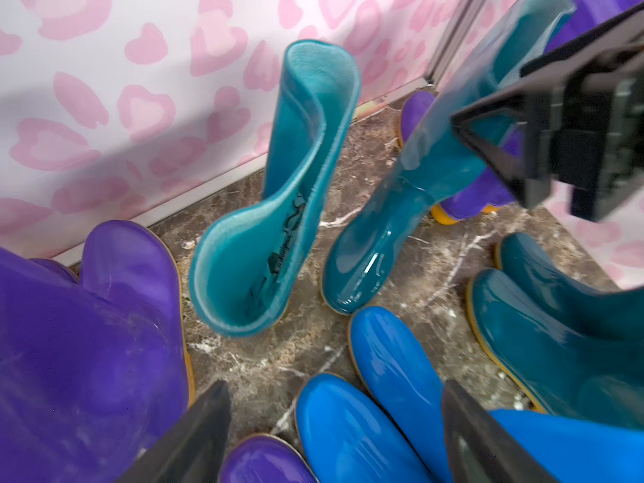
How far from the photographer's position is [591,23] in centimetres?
20.8

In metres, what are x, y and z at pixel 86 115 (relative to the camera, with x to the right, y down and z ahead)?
(-0.227, -0.114, 0.271)

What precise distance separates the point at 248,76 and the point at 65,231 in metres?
0.295

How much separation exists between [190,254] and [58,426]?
0.850 ft

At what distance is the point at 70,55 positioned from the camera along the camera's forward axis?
0.757ft

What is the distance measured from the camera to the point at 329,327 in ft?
1.203

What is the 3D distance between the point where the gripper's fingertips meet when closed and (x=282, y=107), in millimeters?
143

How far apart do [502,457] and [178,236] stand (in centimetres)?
40.6

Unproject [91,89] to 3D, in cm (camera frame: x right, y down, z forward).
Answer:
(-21.0, -13.1, 25.6)

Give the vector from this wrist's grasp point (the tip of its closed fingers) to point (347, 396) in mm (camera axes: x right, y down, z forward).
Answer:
(25, 114, 210)

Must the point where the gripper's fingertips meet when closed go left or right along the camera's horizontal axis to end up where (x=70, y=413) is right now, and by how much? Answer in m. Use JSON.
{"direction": "left", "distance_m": 0.132}

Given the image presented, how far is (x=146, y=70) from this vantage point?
27.1 centimetres

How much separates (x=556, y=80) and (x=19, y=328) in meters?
0.272

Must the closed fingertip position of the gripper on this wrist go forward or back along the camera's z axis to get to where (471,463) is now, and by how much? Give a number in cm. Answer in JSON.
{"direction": "back", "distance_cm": 2.0}

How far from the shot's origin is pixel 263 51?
32.7cm

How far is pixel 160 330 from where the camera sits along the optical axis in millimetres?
277

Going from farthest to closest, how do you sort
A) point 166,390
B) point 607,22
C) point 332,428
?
point 332,428, point 166,390, point 607,22

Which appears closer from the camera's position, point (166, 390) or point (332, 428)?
point (166, 390)

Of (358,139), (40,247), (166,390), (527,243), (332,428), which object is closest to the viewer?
(166,390)

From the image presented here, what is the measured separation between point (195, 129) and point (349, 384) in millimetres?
354

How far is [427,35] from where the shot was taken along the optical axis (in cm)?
49.4

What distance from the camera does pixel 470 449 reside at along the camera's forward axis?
75 millimetres

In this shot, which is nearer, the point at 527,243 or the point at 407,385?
the point at 407,385

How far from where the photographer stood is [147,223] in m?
0.398

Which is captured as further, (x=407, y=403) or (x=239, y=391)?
(x=239, y=391)

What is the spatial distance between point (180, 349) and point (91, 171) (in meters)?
0.214

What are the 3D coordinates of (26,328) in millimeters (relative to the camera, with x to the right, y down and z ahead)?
(-150, 41, 144)
